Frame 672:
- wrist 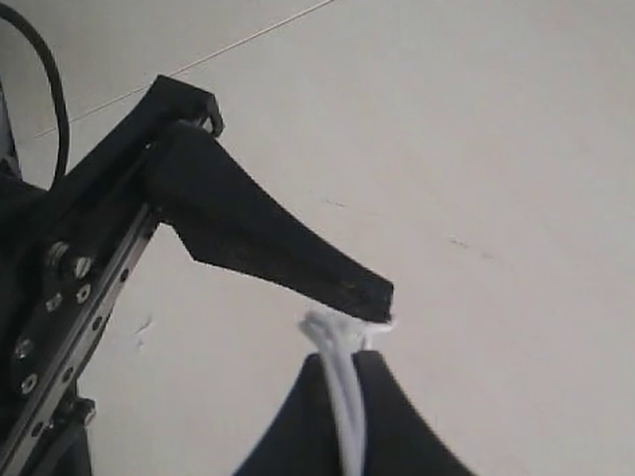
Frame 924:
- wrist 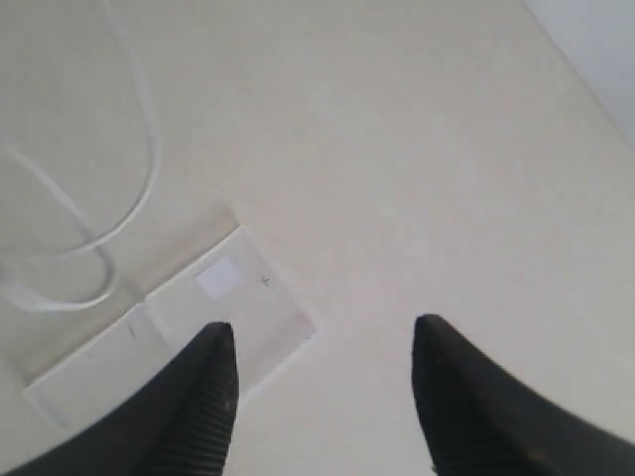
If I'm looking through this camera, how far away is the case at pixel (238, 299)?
15.7 inches
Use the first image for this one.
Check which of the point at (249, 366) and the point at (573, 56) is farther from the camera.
the point at (573, 56)
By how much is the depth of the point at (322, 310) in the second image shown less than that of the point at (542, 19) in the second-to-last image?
10.7 inches
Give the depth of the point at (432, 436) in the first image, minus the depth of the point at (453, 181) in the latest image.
-14.8 inches
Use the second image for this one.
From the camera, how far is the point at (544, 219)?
18.9 inches
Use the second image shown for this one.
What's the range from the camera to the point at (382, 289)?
16.9 inches
